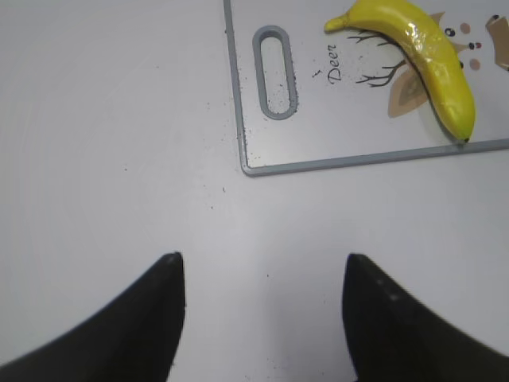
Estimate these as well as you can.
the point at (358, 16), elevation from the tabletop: 2.6 cm
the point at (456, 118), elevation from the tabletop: 3.1 cm
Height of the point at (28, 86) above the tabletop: 0.0 cm
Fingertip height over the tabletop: 26.5 cm
